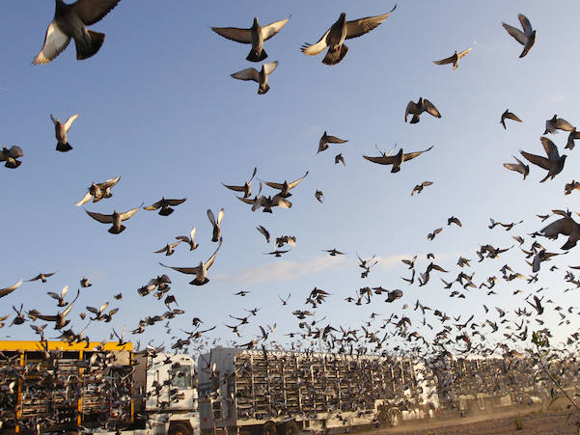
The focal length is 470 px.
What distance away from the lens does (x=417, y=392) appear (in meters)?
36.7

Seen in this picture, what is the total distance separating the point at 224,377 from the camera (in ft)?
81.1

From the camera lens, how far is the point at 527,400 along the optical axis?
56.2 m

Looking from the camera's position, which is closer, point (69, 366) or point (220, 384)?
point (69, 366)

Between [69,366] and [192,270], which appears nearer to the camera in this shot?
[192,270]

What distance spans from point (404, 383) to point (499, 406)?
26546 millimetres

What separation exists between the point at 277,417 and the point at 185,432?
7273 mm

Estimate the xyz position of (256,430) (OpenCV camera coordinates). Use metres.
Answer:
(-1.93, 11.92, 26.03)

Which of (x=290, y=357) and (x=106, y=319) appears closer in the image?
(x=106, y=319)

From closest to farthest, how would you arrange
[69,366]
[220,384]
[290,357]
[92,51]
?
[92,51] < [69,366] < [220,384] < [290,357]

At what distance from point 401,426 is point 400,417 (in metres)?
1.33

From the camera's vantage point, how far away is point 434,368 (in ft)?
120

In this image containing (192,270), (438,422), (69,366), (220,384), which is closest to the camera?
(192,270)

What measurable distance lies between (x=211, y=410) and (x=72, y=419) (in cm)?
1023

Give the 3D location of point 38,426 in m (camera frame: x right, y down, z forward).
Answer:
(-7.42, 6.16, 13.35)

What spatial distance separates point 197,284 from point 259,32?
5306mm

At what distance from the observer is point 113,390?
17.1m

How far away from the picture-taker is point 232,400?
80.3ft

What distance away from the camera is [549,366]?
30.3ft

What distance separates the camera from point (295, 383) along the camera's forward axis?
28025mm

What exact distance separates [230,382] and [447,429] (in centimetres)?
1237

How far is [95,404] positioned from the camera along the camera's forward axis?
1664cm

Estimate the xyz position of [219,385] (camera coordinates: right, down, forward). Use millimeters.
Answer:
(-3565, 8422, 23287)
